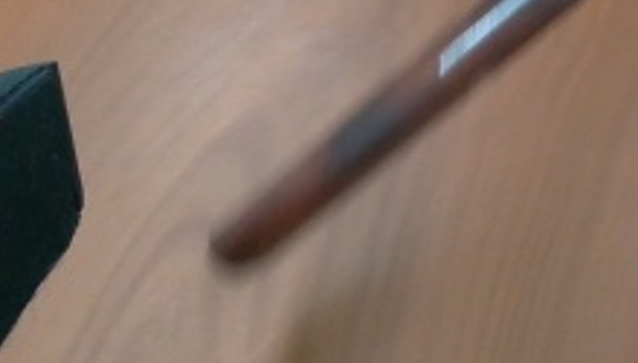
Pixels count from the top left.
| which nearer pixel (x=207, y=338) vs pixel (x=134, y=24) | Pixel (x=207, y=338) |
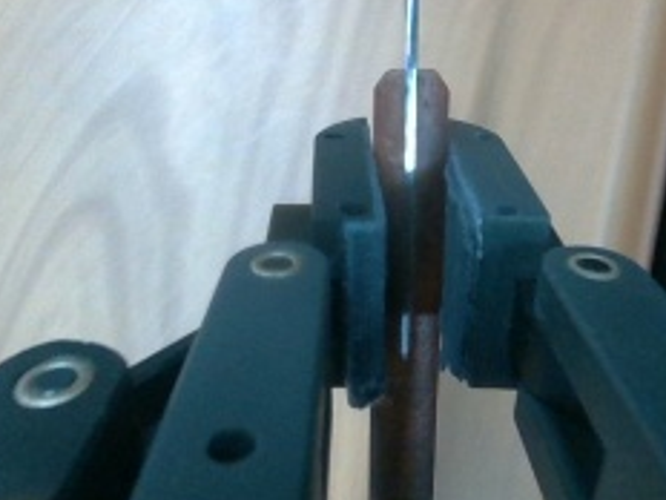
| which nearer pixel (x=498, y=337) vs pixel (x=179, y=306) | Pixel (x=498, y=337) |
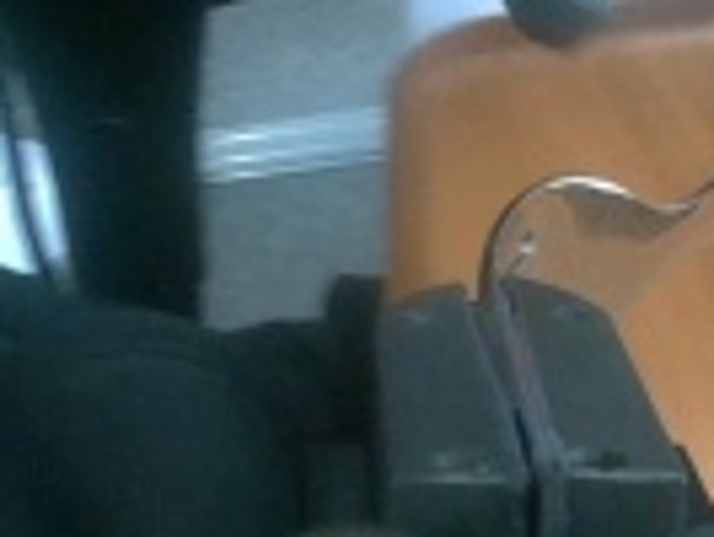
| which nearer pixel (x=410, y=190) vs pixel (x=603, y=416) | Pixel (x=603, y=416) |
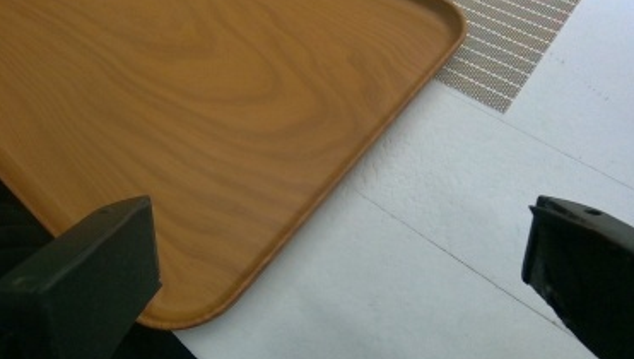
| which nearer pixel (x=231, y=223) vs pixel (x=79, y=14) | Pixel (x=231, y=223) |
